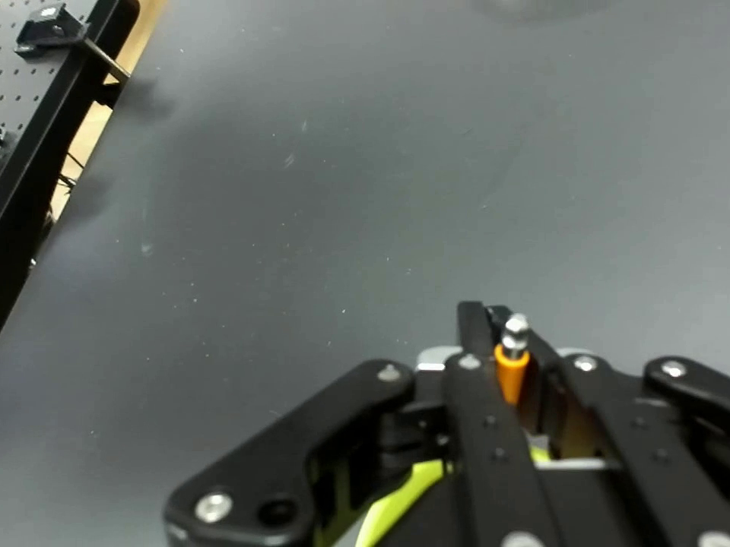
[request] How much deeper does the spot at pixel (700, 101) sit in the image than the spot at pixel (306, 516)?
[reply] 0.185 metres
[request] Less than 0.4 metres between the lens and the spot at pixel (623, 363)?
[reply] yes
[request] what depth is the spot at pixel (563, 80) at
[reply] 0.310 metres
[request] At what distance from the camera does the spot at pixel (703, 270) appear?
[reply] 0.241 metres
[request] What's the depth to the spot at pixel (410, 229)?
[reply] 0.317 metres
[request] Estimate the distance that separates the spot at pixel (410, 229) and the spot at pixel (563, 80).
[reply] 0.120 metres
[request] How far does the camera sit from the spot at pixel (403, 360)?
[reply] 0.289 metres
